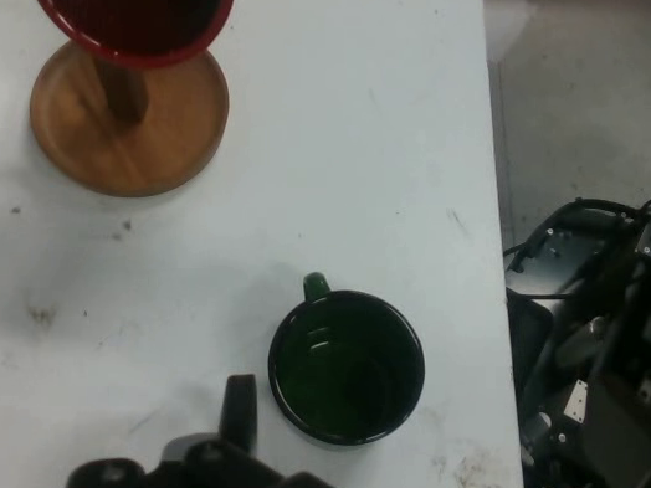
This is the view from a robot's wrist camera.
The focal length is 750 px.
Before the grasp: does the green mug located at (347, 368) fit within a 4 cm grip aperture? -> No.
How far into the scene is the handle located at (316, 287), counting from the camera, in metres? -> 0.467 m.
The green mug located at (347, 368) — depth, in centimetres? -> 50.9 cm.
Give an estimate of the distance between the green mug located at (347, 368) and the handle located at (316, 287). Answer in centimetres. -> 7.4 cm.
